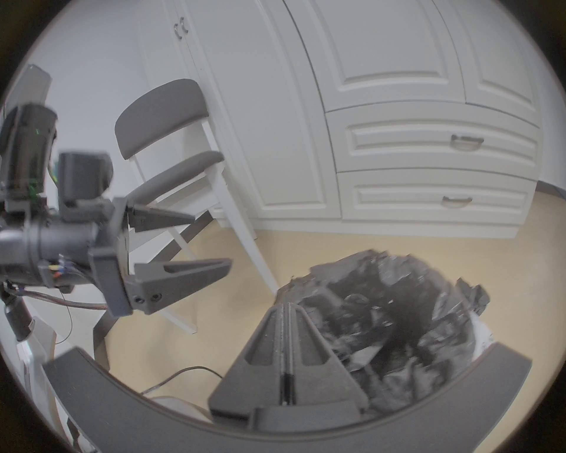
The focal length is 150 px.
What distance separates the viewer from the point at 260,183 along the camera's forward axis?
0.620m

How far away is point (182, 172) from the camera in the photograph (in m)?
0.215

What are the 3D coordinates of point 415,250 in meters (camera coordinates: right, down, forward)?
(0.455, 0.081, 0.419)

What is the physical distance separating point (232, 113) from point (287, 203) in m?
0.408

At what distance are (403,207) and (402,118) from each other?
272 millimetres

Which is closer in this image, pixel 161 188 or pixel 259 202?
pixel 161 188

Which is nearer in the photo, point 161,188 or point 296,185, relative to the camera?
point 161,188

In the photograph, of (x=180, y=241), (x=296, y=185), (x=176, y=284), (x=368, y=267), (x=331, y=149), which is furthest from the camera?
(x=180, y=241)

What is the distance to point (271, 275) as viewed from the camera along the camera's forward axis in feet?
1.364

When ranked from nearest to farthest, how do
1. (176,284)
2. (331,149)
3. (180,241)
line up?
1. (176,284)
2. (331,149)
3. (180,241)

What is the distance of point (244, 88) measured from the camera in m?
0.383

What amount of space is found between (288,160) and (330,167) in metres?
0.146

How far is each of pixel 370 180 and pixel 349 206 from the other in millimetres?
117

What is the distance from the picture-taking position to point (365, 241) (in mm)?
538

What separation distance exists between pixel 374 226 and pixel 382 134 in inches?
12.64

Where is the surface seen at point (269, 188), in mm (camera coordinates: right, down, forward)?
(-54, -157, 616)

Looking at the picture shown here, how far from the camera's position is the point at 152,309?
6.7 centimetres

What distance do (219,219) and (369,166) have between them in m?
0.894

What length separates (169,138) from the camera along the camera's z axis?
0.657 m

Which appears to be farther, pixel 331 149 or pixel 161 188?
pixel 331 149

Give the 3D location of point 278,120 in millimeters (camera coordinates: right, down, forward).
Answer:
(-13, -335, 422)

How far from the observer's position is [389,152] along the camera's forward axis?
13.59 inches

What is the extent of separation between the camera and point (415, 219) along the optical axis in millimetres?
418
